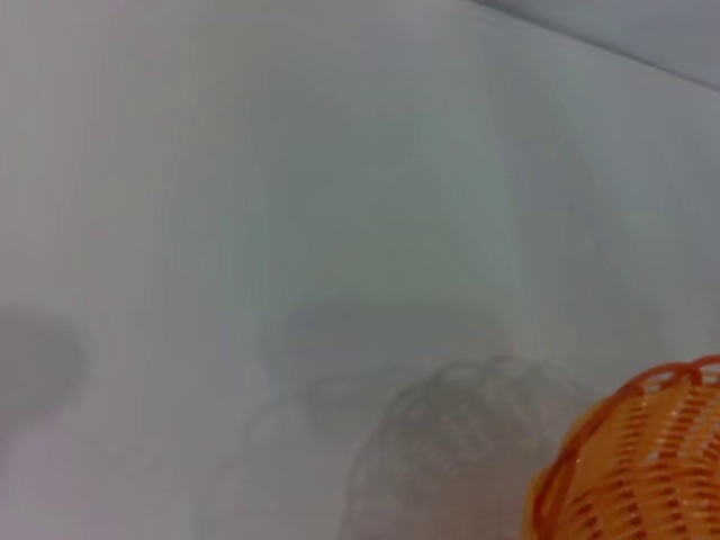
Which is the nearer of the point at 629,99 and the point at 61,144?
the point at 61,144

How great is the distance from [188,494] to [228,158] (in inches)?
5.01

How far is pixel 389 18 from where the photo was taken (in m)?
0.37

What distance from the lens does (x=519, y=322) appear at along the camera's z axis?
0.33 m

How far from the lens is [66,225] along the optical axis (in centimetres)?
22.1

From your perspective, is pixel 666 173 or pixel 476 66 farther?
pixel 666 173

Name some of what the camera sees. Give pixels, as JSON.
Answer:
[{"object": "basket", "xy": [641, 466]}]

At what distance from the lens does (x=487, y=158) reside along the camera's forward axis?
36.6 cm

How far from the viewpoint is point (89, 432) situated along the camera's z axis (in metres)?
0.20

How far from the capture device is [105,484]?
197 mm

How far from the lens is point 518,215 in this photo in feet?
1.19

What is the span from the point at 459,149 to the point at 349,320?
0.13 m

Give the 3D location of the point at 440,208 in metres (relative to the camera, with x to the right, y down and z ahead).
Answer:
(0.042, -0.031, 0.328)

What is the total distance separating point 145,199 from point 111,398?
7.2 cm

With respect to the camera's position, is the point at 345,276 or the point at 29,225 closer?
the point at 29,225

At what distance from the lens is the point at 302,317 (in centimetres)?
25.8

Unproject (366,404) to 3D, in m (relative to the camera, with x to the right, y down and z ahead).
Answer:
(0.005, 0.050, 0.258)

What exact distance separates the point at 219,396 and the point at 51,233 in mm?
74
